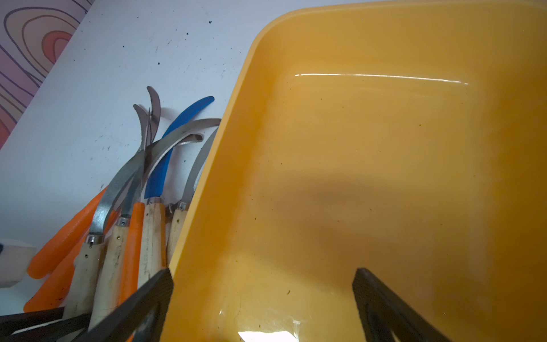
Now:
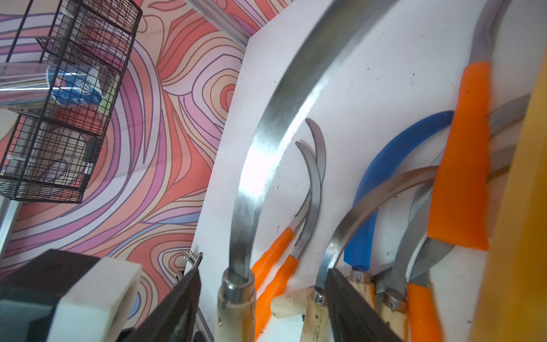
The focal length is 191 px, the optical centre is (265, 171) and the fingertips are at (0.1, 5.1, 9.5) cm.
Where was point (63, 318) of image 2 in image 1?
out of view
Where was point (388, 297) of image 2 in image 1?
[180, 203]
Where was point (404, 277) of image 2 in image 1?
[192, 188]
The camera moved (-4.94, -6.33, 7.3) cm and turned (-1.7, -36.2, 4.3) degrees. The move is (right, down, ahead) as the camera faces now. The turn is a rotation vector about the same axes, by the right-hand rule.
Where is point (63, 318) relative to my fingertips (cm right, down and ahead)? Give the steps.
In image 1: out of view, so can't triangulate
Depth ≈ 8.0 cm
Right of the camera ≈ -8.5 cm
Down from the camera ≈ 5.8 cm
Offset = (right, down, depth) - fingertips = (-8.5, 5.8, 8.0) - (0.1, 5.1, 9.5) = (-8.6, 0.7, -1.5) cm
Would the fingertips close on that exact spot? no
